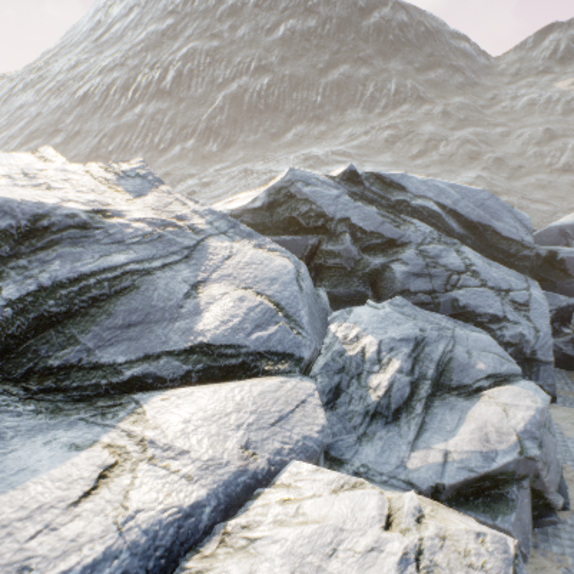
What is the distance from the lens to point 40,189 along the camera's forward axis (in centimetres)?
1197

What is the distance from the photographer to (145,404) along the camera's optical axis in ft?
25.7

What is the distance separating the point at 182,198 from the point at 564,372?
1581 cm

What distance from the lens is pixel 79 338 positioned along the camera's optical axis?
906cm

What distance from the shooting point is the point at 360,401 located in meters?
10.5

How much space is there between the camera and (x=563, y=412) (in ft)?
47.3

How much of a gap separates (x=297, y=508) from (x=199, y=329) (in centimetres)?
492

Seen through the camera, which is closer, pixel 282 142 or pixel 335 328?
pixel 335 328

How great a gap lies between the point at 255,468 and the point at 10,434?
3724 mm

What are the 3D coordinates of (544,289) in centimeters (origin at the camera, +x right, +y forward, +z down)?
(1132, 1977, 18)

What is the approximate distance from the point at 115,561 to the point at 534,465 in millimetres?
8045

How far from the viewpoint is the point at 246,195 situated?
2083cm

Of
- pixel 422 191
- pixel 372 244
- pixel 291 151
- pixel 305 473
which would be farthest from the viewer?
pixel 291 151

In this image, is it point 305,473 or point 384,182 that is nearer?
point 305,473

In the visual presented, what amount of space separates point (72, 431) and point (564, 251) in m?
20.5

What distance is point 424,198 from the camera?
1983cm

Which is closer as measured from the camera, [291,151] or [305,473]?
[305,473]

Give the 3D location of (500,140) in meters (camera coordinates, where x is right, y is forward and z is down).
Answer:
(31.91, 69.56, -21.46)

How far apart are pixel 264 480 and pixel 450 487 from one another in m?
4.30

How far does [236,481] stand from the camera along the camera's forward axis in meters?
6.08

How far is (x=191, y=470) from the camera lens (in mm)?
6246

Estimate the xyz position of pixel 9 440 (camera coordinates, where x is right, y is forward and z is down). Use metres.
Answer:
(-4.06, 6.66, 2.26)

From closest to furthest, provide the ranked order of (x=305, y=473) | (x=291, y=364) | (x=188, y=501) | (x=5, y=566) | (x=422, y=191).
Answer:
1. (x=5, y=566)
2. (x=188, y=501)
3. (x=305, y=473)
4. (x=291, y=364)
5. (x=422, y=191)
